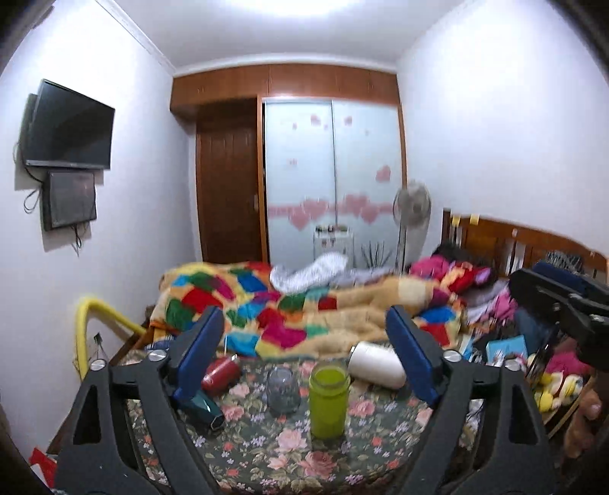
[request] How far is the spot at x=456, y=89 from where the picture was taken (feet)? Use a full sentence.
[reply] The spot at x=456, y=89 sits 4.0ft from the camera.
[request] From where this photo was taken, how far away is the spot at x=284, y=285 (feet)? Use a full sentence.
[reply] In camera coordinates, the spot at x=284, y=285 has a depth of 4.0ft.
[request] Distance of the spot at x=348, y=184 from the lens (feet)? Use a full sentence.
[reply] Seen from the camera, the spot at x=348, y=184 lies at a depth of 7.6ft.
